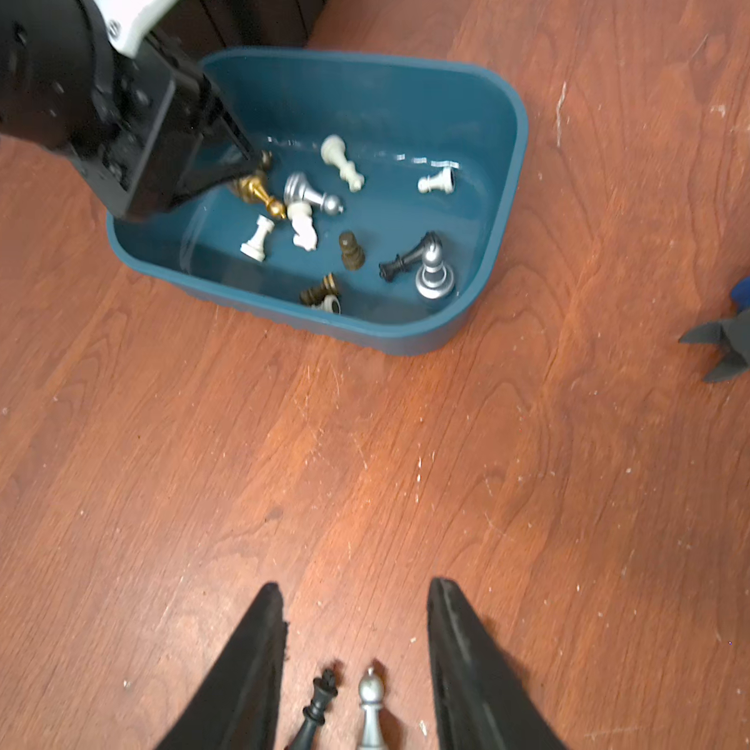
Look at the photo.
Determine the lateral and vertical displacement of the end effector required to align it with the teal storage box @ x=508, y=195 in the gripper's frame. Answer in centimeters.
Right by 7.0cm, up by 6.7cm.
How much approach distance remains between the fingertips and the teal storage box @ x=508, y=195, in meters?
Approx. 0.162m.
